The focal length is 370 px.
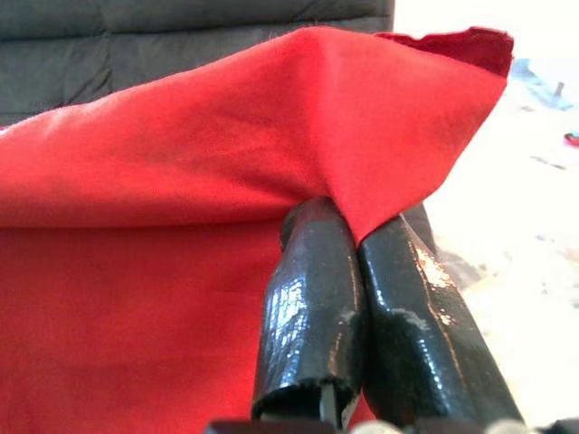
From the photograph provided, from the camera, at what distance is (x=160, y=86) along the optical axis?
95 mm

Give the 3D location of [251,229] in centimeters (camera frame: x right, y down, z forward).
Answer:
(-1.1, 0.5, 10.2)

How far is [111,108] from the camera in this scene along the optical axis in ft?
0.32

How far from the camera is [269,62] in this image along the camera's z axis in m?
0.09

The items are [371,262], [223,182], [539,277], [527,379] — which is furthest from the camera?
[539,277]

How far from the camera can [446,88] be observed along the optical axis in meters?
0.08

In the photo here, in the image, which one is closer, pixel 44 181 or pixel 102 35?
pixel 44 181

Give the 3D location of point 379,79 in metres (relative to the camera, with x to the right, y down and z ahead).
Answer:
(0.019, -0.028, 0.077)

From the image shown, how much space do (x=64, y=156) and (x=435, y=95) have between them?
93 mm

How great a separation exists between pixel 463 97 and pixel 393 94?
0.02 m

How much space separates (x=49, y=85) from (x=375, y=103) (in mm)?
1152

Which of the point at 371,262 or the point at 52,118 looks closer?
the point at 371,262

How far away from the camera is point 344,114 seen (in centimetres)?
7.9

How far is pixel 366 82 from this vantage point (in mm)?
78

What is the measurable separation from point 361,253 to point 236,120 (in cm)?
4.9

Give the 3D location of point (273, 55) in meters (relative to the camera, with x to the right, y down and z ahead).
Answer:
(-0.004, -0.038, 0.087)

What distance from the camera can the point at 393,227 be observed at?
0.06m

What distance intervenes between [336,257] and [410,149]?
0.03 meters

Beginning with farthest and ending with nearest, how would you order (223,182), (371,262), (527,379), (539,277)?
1. (539,277)
2. (527,379)
3. (223,182)
4. (371,262)

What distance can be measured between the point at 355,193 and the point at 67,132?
0.259ft

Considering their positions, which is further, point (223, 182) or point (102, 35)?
point (102, 35)

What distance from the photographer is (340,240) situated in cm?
6.4

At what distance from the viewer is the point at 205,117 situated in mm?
92
